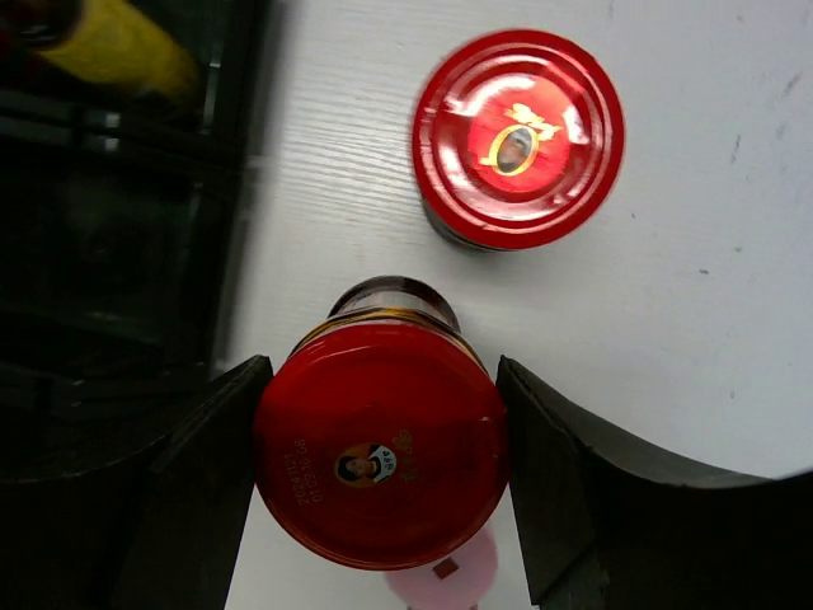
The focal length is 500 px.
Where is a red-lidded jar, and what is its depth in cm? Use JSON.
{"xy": [517, 127], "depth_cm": 14.9}
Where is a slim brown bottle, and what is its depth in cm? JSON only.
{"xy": [106, 43], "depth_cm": 19.7}
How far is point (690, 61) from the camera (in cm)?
26.8
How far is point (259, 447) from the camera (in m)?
0.119
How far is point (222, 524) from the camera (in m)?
0.103
